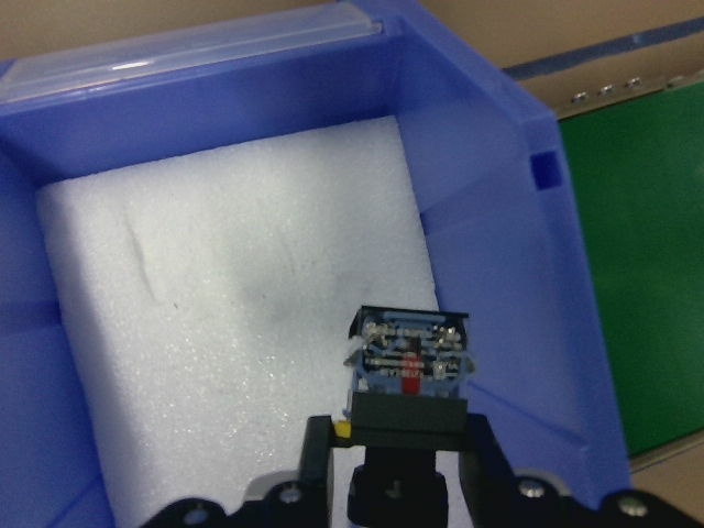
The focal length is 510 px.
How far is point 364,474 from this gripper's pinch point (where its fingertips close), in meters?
0.03

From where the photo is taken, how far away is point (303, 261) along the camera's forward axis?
0.802 feet

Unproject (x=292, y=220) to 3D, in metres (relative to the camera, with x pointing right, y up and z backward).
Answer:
(-0.030, 0.022, -0.246)

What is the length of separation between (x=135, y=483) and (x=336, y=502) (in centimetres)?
9.0

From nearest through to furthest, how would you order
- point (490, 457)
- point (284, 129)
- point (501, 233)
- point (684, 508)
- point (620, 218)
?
point (490, 457) → point (501, 233) → point (620, 218) → point (284, 129) → point (684, 508)

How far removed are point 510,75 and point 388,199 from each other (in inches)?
4.59

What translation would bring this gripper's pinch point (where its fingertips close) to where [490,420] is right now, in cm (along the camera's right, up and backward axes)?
(4.5, -0.9, -5.8)

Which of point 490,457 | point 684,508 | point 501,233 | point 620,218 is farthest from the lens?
point 684,508

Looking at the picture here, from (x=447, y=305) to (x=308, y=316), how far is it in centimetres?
6.6

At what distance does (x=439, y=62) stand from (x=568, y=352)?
11.1 centimetres

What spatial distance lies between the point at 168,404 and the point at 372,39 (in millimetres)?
184

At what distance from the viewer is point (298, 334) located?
241 millimetres

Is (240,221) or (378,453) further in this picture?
(240,221)

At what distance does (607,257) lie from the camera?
22.2cm

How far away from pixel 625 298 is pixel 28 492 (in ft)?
0.81

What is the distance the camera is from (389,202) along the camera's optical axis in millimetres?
251

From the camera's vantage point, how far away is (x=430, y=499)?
134 mm

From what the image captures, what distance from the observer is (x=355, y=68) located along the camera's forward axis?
22.5 cm

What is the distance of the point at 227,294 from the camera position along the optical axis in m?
0.24

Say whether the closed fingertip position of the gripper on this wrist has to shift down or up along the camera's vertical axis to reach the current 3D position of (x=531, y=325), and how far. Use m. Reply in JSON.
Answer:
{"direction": "up", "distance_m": 0.039}

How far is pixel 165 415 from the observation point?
0.23m

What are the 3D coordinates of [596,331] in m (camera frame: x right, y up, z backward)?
(0.069, -0.019, -0.145)

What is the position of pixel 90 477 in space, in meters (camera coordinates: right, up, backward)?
(-0.114, -0.092, -0.220)

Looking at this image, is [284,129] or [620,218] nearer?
[620,218]

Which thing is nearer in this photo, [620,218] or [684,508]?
[620,218]

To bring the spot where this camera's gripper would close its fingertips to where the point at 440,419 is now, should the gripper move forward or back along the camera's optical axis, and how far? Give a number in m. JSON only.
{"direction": "back", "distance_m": 0.024}

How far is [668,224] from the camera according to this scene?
228mm
